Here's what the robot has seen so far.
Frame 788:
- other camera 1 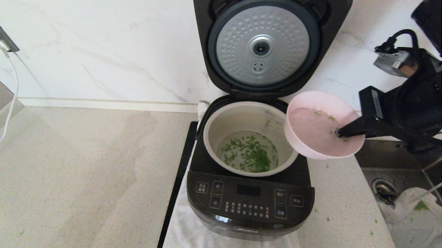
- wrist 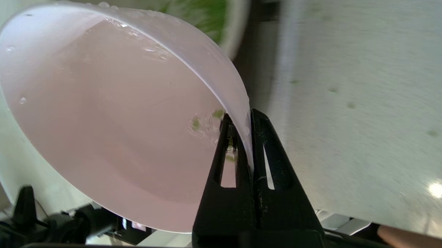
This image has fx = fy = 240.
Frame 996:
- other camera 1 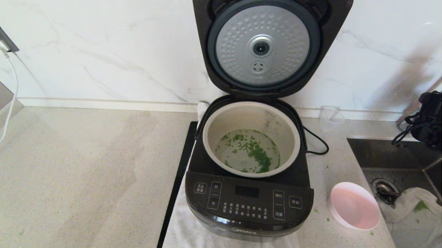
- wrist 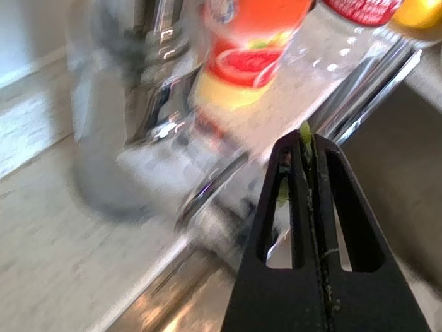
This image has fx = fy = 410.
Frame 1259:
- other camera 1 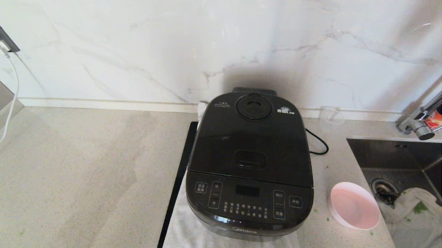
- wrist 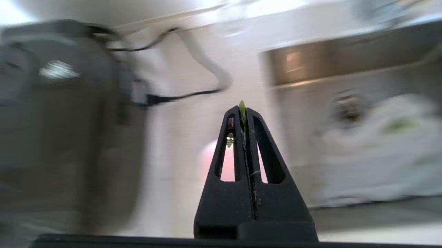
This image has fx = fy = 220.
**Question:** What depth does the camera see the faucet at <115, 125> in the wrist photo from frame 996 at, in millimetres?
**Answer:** I'd estimate 175 mm.

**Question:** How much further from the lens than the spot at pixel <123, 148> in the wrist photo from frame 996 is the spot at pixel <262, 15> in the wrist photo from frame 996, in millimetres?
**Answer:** 41 mm, approximately.

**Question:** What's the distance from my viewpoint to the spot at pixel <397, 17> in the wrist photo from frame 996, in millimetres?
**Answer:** Approximately 374 mm.

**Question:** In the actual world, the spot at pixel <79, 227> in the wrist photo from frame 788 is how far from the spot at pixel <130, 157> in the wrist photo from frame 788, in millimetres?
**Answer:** Around 477 mm.

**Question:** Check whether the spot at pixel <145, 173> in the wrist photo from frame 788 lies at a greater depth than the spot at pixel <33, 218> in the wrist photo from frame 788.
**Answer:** no

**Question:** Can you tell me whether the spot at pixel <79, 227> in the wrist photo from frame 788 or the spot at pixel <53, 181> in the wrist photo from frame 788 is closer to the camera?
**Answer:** Looks like the spot at pixel <79, 227> in the wrist photo from frame 788.

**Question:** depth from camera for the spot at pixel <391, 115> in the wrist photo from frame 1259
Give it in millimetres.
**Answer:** The spot at pixel <391, 115> in the wrist photo from frame 1259 sits about 628 mm away.

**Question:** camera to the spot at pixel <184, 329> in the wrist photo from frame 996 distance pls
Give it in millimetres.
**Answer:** About 414 mm.

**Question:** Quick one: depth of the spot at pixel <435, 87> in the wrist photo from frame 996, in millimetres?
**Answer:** 352 mm, roughly.

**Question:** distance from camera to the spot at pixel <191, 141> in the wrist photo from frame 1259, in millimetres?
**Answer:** I'd say 481 mm.

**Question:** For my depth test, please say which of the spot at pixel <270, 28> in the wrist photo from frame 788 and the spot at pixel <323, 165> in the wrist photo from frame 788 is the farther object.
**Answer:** The spot at pixel <323, 165> in the wrist photo from frame 788 is farther.

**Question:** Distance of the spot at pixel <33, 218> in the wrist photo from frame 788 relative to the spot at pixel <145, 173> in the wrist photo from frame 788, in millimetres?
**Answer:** 440 mm

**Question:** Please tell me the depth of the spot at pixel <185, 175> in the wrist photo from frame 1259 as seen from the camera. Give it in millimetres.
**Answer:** Close to 466 mm.

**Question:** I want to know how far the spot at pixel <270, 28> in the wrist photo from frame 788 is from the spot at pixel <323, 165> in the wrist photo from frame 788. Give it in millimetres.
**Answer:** It's about 236 mm.

